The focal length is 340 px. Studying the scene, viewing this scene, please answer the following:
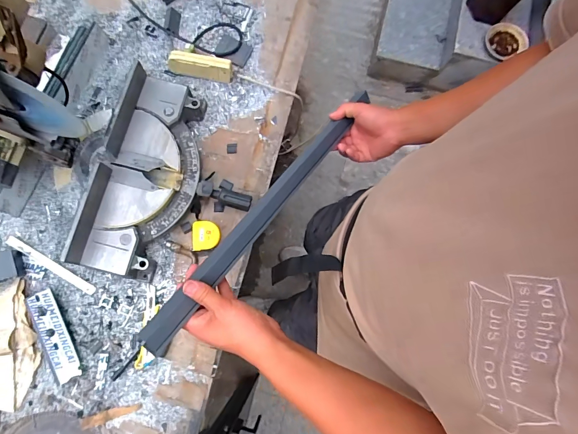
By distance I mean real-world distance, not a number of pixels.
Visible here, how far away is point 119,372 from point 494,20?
198.4 centimetres

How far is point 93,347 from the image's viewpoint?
0.727m

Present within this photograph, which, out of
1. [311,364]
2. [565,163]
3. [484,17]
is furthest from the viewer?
[484,17]

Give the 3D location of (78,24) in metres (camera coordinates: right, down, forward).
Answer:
(-0.575, -0.523, 0.863)

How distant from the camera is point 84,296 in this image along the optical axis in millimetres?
744

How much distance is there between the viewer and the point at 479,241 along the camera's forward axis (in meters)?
0.265

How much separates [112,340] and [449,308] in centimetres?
73.9

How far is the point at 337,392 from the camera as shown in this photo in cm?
39.2

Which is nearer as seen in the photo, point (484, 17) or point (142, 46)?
point (142, 46)

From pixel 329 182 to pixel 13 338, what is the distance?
1297 millimetres

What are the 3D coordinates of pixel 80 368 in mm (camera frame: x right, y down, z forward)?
(-476, 344, 710)

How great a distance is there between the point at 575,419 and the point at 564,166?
0.148m

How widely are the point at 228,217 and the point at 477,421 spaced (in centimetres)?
65.8

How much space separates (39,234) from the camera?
29.32 inches

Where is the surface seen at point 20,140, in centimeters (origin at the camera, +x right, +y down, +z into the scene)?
(-54.0, -15.4, 61.9)

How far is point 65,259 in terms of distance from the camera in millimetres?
641

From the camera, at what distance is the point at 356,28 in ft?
6.027

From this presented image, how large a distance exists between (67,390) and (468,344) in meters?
0.852

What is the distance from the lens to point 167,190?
2.414ft

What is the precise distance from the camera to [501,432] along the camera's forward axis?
8.26 inches

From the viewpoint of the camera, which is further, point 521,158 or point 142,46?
point 142,46

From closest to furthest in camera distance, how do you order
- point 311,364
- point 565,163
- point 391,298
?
point 565,163 → point 391,298 → point 311,364

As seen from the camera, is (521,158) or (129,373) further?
(129,373)
